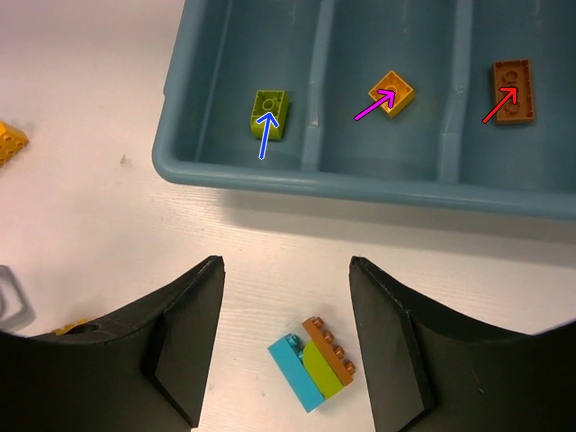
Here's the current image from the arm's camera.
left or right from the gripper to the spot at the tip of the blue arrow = left
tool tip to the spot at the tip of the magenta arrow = 27.6 cm
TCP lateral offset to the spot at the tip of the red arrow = 22.2 cm right
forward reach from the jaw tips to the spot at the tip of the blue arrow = 24.6 cm
